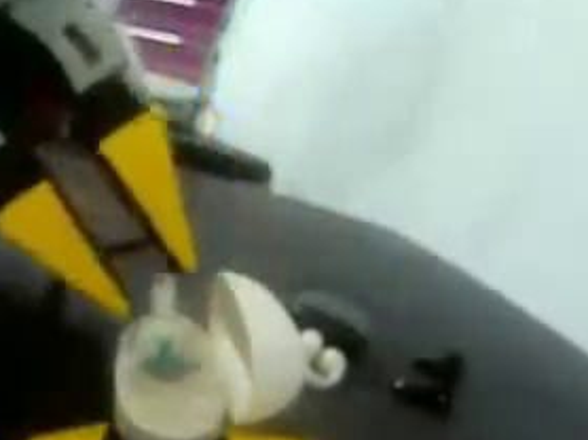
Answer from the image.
Q1. depth from camera for the surface at (26,197)
In inches, please. Just the number.
A1. 4.5

Q2. The surface at (350,26) — depth? In inches, please. Just the number.
A2. 48.1

Q3. Depth of the surface at (62,309) from the viewer? In inches, please. Just the number.
A3. 7.0

